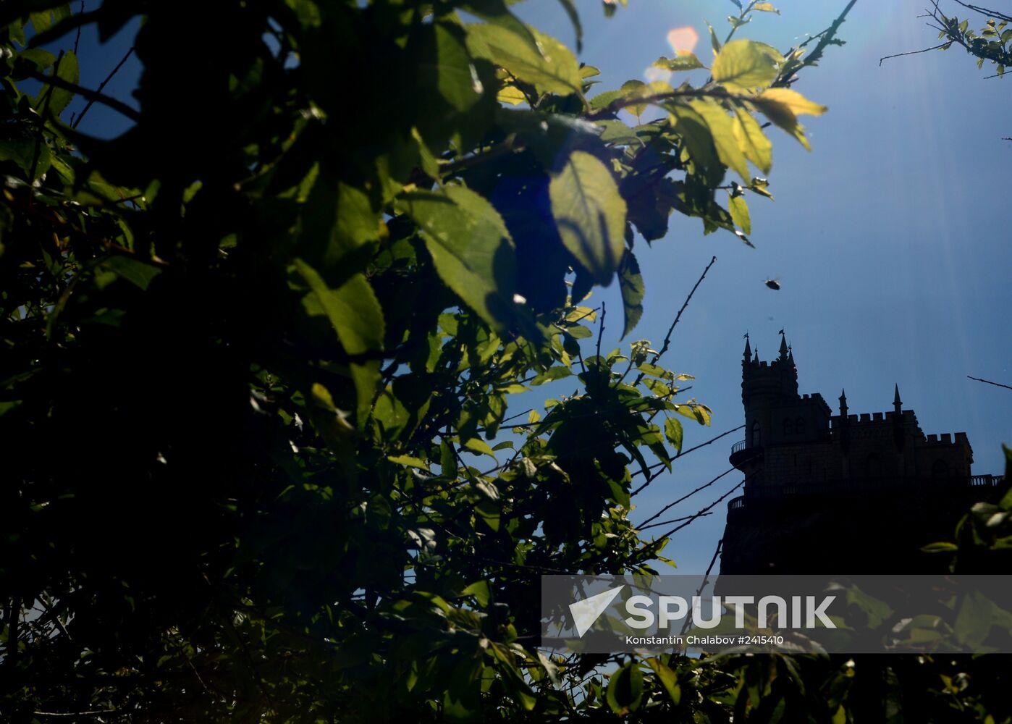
Input: How far should the jaws open to grab the backlit leaf at (467, 248)? A rough figure will do.
Output: 4 cm.
Input: Length of the backlit leaf at (467, 248)? A rough figure will do.
Output: 6 cm.
Input: Sanity check: how long is the green leaf at (351, 326) really? A rough figure will do.
Output: 7 cm.
Input: What's the distance to the green leaf at (351, 326) from the camera position? A rough figure will do.
Output: 38 cm.
Input: Estimate the true distance between the backlit leaf at (467, 248) and the green leaf at (351, 326). A rough figure will do.
Output: 6 cm.
